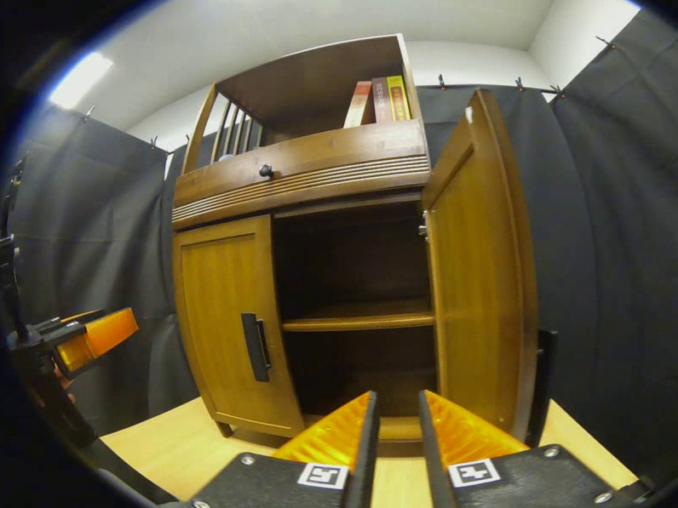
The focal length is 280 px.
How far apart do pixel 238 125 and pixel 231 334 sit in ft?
2.690

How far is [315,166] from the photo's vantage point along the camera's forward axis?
46.8 cm

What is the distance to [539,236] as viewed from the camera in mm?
760

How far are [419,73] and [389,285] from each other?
111.7 centimetres

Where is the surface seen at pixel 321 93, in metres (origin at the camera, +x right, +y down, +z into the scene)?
(-0.089, -0.627, 0.786)

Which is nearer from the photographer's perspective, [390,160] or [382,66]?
[390,160]

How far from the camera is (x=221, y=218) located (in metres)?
0.515

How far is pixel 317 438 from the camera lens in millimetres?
88

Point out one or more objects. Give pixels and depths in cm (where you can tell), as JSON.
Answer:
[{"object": "bare inner shelf", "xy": [360, 321], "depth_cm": 45.3}, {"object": "light wooden floor", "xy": [181, 455]}]

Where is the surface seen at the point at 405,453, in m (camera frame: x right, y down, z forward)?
(0.122, 0.511, 0.440)

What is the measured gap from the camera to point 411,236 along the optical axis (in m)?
0.776

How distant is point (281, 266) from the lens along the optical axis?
1.711 feet

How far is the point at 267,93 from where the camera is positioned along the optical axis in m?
0.757

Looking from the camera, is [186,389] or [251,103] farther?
[186,389]

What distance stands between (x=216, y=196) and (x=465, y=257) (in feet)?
1.644

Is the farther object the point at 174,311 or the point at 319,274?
the point at 174,311

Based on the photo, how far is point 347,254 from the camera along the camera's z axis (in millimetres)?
824

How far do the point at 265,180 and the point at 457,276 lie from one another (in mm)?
403
